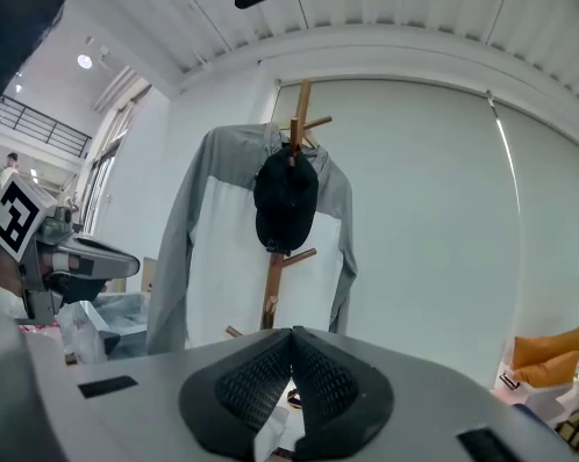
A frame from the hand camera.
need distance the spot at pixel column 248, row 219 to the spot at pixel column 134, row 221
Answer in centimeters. About 128.7 centimeters.
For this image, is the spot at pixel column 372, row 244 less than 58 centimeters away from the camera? No.
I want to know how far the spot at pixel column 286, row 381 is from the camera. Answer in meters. 0.091 meters.
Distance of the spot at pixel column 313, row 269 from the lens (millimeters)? 458 millimeters from the camera.
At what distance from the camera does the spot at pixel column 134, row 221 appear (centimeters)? 110.7 centimeters.
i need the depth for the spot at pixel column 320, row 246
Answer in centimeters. 47.7 centimeters.
